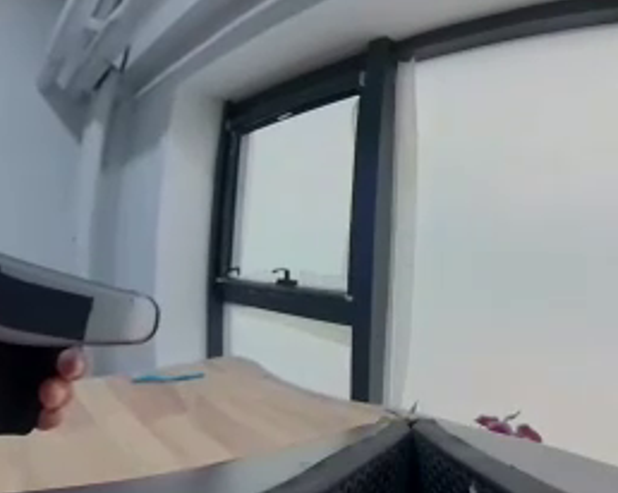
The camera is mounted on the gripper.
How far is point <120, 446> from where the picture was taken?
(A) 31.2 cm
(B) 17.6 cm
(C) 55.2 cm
C
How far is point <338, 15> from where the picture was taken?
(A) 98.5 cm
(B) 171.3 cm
A
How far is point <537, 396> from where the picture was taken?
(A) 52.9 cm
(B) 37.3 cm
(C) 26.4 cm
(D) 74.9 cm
D
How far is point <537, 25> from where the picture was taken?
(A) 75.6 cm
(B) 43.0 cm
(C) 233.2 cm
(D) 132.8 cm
A
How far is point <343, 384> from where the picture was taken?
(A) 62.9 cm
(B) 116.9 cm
B
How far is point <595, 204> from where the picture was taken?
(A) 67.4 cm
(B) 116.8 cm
A
